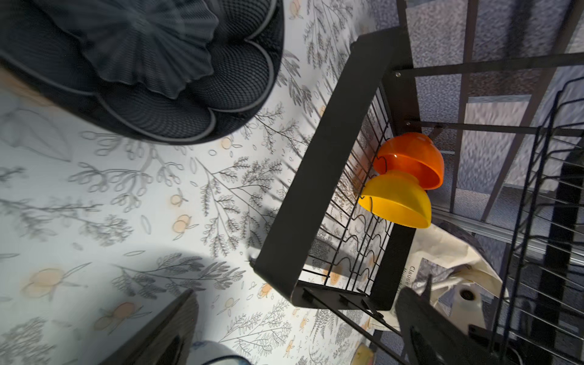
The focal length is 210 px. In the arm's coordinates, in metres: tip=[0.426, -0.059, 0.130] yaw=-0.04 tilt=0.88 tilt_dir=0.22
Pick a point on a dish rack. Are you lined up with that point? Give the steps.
Dish rack: pixel (321, 218)
Spot straight below the gripper: (193, 225)
Error right in the picture ≈ 0.072 m
Error up in the picture ≈ 0.002 m
Picture right, in the arm's axes = (cos(yaw), sin(yaw)) = (cos(-0.04), sin(-0.04)) = (0.999, -0.040)
Picture up, in the arm's axes = (-sin(yaw), cos(yaw)) = (0.040, 0.999)
Move = error right × picture right + error up × picture up = 0.072 × (0.999, -0.040) + 0.002 × (0.040, 0.999) = (0.072, -0.001) m
Goal = tip + move = (0.426, -0.059) + (0.072, -0.001) = (0.498, -0.060) m
Distance to move = √(0.072² + (-0.001)²) = 0.072 m
Lined up (within 0.02 m)? 0.072 ≥ 0.02, so no
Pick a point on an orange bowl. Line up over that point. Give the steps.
Orange bowl: pixel (408, 154)
Spot straight below the gripper: (193, 225)
Error right in the picture ≈ 0.273 m
Error up in the picture ≈ 0.029 m
Picture right, in the arm's axes = (cos(yaw), sin(yaw)) = (cos(-0.04), sin(-0.04)) = (0.999, -0.040)
Picture up, in the arm's axes = (-sin(yaw), cos(yaw)) = (0.040, 0.999)
Move = error right × picture right + error up × picture up = 0.273 × (0.999, -0.040) + 0.029 × (0.040, 0.999) = (0.274, 0.018) m
Goal = tip + move = (0.426, -0.059) + (0.274, 0.018) = (0.700, -0.041) m
Distance to move = √(0.274² + 0.018²) = 0.275 m
Lined up before moving (within 0.02 m)? 0.275 ≥ 0.02, so no
